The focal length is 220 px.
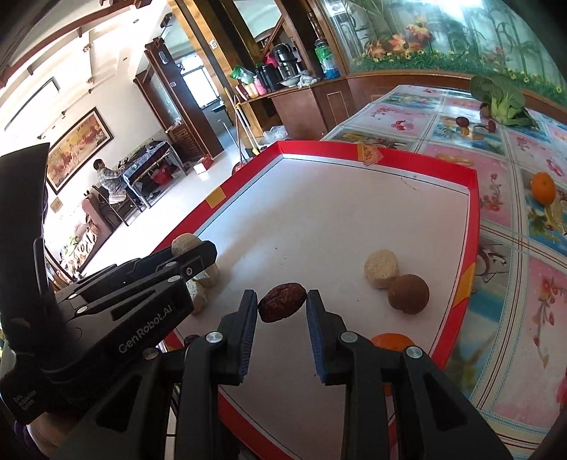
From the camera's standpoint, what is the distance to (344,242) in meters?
0.17

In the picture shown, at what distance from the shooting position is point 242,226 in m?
0.23

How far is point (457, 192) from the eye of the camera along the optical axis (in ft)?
0.51

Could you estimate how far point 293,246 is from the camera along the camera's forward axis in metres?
0.18

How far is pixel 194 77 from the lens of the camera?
3718 mm

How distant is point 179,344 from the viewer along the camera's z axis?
0.14 meters

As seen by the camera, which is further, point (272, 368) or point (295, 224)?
point (295, 224)

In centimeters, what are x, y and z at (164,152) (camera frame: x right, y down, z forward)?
(-191.0, -143.3, 302.0)

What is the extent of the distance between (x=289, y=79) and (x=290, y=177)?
4.666 ft

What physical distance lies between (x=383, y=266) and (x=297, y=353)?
7.6 cm

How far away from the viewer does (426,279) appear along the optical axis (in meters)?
0.12

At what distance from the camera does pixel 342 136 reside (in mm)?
309

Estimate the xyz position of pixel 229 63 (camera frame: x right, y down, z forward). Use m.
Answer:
(-0.466, -1.587, 1.451)

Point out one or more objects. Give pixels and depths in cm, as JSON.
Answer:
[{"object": "wrinkled dark red date", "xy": [283, 308], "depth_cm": 11.7}, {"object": "beige chunk", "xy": [381, 266], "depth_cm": 12.9}, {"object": "round brown fruit", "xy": [408, 292], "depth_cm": 10.6}, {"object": "tray floor", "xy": [355, 219], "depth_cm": 18.1}, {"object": "orange", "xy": [392, 341], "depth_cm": 8.6}]

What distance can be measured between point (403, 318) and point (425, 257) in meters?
0.05

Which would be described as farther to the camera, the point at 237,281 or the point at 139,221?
the point at 139,221

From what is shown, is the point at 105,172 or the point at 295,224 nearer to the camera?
the point at 295,224

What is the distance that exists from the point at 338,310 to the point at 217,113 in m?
5.09
